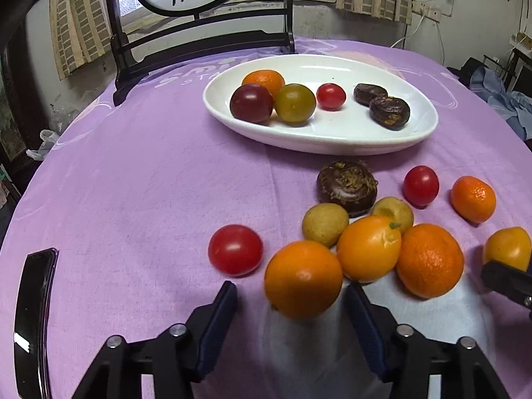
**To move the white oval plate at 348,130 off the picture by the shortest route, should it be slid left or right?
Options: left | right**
right

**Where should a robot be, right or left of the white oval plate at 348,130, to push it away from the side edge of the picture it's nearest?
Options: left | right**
right

